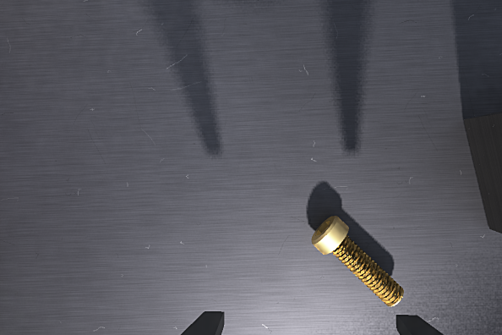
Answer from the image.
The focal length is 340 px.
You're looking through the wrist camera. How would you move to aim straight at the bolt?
Right: 26 millimetres, then up: 9 millimetres.
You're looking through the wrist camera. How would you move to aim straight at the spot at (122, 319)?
Left: 94 millimetres, then down: 27 millimetres.
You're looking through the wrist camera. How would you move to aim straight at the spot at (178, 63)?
Left: 65 millimetres, then up: 108 millimetres.
